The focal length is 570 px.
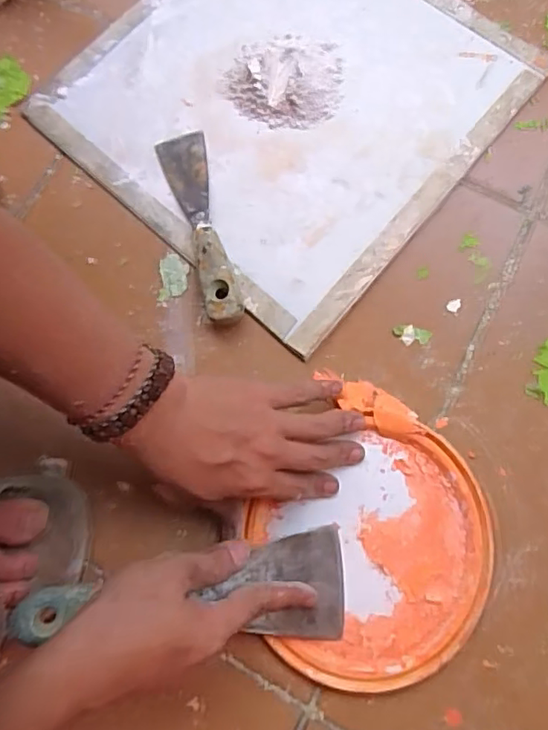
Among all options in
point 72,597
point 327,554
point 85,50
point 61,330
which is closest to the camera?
point 61,330

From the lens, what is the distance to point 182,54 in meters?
0.507

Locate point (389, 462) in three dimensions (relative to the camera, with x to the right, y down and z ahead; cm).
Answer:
(9.0, 6.7, 44.8)

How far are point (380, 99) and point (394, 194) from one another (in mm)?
96

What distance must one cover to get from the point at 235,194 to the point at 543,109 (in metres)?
0.292

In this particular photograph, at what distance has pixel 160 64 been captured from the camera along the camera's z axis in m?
0.512

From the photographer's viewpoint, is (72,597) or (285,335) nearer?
(72,597)

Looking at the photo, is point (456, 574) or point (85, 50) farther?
point (85, 50)

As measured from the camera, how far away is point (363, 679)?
0.432m

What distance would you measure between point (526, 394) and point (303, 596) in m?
0.215

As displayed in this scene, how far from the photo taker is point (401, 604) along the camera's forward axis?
438mm

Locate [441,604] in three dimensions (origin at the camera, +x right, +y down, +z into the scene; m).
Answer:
(0.120, 0.159, 0.432)

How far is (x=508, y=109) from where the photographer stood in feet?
1.499

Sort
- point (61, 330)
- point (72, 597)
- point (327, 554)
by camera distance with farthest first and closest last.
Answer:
point (327, 554), point (72, 597), point (61, 330)

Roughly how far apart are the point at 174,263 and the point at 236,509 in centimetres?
20.1

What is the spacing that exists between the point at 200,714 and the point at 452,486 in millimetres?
227

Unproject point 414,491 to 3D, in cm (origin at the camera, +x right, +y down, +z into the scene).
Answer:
(10.7, 8.8, 44.3)

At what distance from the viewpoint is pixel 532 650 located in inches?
16.68

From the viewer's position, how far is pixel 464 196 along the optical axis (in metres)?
0.458

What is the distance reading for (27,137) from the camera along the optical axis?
20.98 inches

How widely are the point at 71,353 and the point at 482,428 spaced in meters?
0.297

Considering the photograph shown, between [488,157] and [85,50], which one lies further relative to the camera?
[85,50]

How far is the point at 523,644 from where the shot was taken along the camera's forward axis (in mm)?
425
